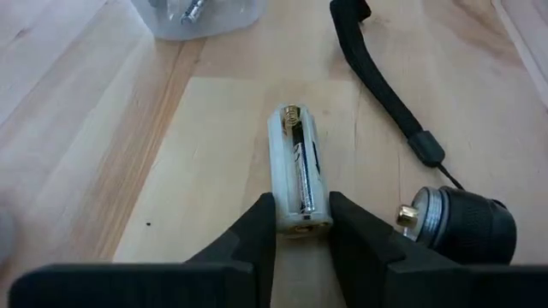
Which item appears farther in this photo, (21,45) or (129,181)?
(21,45)

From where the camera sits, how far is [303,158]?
0.346 ft

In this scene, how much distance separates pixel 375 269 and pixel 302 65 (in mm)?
122

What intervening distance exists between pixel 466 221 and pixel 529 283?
5.7cm

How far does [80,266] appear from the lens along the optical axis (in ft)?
0.118

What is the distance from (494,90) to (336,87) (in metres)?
0.081

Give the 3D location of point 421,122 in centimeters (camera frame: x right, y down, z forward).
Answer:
(7.0, -1.7, 13.3)

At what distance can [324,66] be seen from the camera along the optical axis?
0.156 meters

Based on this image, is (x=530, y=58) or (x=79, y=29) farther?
(x=79, y=29)

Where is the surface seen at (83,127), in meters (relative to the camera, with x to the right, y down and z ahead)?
(-0.098, -0.015, 0.139)

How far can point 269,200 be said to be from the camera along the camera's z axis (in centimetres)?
9.6

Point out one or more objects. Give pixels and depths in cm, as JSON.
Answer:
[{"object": "pale battery holder", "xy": [300, 171], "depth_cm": 10.4}, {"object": "black flashlight cap", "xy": [466, 227], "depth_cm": 8.5}]

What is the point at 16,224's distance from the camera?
4.46 inches

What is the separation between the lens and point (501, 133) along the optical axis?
0.128 metres

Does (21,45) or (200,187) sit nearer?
(200,187)

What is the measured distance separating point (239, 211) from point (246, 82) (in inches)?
2.91

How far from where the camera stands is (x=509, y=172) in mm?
117

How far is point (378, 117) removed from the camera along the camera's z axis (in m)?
0.135
